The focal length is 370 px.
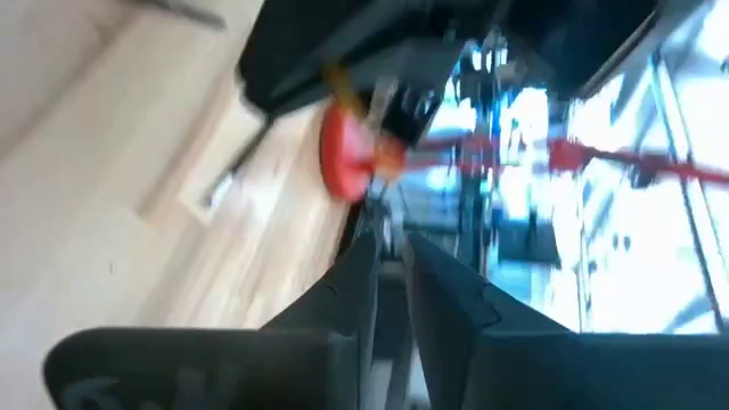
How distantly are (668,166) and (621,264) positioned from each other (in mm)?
2785

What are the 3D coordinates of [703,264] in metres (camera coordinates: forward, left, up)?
(2.505, -2.346, -0.397)

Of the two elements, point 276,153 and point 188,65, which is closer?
point 188,65

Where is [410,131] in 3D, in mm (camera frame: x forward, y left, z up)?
(190, -25, 39)

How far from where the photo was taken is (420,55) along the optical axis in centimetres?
15.1

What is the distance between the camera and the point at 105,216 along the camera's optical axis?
8.60 inches

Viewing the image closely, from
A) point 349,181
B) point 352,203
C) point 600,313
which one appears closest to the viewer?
point 349,181

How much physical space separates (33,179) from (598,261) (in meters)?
3.223

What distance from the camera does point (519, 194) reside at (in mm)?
2891

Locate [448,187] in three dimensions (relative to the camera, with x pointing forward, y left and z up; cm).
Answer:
(325.7, -76.3, 17.4)

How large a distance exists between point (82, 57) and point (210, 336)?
0.238 meters

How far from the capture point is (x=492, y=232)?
2.836 meters

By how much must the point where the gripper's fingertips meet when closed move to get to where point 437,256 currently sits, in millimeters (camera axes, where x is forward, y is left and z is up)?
(-21, -8, 7)

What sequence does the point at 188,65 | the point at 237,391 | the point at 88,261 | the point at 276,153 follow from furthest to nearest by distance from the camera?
1. the point at 276,153
2. the point at 188,65
3. the point at 88,261
4. the point at 237,391

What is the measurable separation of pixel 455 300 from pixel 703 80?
4.078m

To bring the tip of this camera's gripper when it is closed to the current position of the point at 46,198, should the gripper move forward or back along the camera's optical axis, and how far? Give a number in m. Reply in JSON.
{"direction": "forward", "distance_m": 0.080}

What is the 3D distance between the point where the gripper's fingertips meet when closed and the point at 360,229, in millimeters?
490

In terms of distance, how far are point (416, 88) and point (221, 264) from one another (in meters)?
0.228

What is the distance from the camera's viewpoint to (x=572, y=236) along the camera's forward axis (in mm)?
2790

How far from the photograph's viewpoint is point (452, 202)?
10.436 feet

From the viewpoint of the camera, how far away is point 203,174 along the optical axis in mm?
290

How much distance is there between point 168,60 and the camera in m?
0.253

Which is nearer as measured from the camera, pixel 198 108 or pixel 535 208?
pixel 198 108

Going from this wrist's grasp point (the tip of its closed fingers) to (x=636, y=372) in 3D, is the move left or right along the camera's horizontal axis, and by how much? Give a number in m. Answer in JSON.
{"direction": "right", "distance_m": 0.016}

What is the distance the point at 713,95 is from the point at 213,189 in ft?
13.015

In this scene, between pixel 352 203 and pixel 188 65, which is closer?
pixel 188 65

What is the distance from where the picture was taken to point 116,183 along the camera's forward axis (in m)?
0.224
